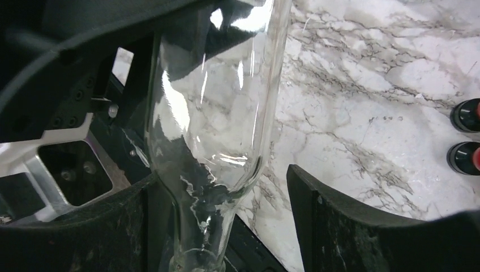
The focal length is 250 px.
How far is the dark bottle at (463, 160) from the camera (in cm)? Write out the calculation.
Physical size ≈ 3.7 cm
Endpoints: (463, 142), (463, 173)
Apparent size = 173 − 142 = 31 px
Depth = focal length × physical size / apparent size = 250 × 3.7 / 31 = 29.8 cm
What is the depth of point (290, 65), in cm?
39.2
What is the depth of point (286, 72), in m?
0.393
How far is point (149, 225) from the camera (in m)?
0.101
